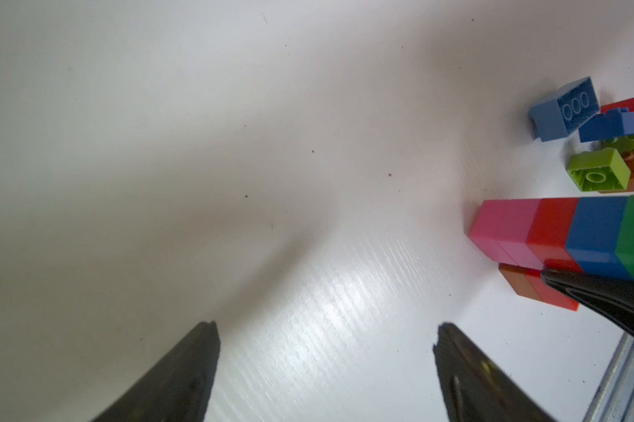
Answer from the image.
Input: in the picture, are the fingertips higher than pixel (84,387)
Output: Yes.
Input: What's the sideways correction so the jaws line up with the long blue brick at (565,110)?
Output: Just about 0.200 m to the right.
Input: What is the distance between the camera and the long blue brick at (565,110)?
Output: Looks like 0.221 m.
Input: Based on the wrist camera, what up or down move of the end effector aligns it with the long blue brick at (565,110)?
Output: Target offset 0.042 m up.
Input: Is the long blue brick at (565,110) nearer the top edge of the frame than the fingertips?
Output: Yes.
